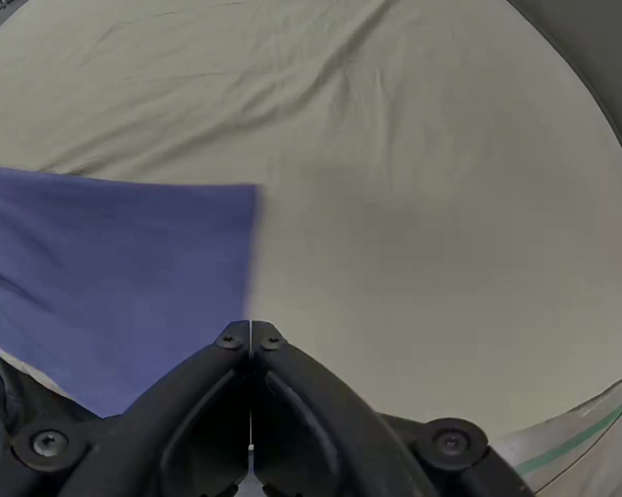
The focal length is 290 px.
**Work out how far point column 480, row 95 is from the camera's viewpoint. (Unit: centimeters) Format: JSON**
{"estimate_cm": 30.6}

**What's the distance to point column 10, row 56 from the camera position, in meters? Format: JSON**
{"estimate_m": 0.349}

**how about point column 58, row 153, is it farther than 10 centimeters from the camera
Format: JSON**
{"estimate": true}

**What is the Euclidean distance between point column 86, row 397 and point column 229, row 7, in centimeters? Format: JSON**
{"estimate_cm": 58.4}

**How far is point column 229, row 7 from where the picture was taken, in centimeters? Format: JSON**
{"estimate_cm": 36.6}

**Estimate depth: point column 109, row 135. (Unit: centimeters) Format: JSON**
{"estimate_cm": 25.8}

